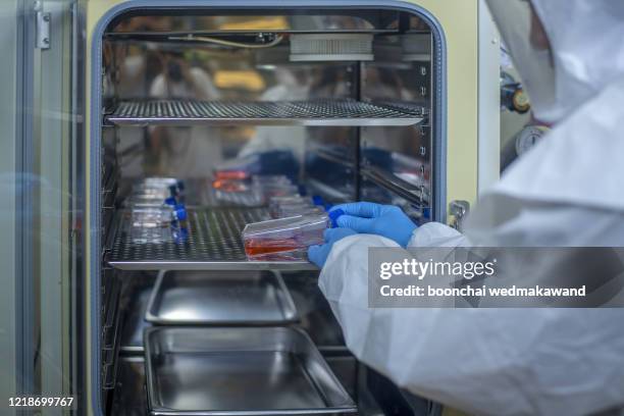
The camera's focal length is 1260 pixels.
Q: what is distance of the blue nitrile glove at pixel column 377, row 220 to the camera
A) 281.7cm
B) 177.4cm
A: B
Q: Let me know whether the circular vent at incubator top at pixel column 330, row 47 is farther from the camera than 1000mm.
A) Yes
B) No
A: A
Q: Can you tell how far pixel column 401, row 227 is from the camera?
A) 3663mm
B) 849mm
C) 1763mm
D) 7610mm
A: C
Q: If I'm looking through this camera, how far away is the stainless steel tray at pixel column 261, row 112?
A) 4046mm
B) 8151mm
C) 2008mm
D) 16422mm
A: C
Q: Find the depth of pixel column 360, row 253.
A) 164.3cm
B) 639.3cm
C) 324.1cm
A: A
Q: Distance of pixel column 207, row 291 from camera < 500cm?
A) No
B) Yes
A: B
